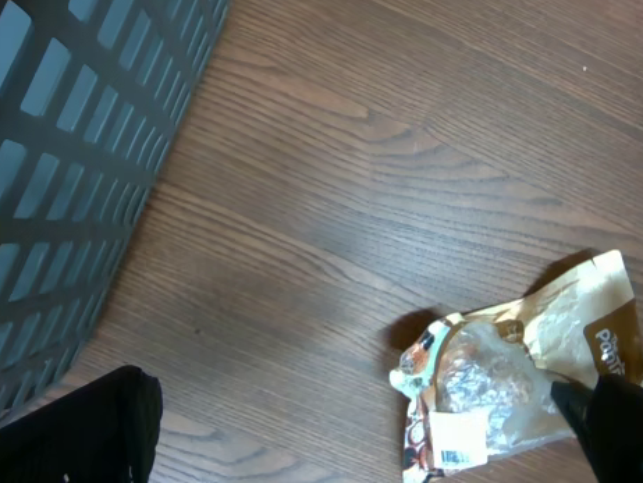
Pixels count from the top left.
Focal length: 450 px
Input: Hey, is the grey slatted basket @ (64, 64) within 12 cm of your fingertips right now? Reply YES or NO.
Output: NO
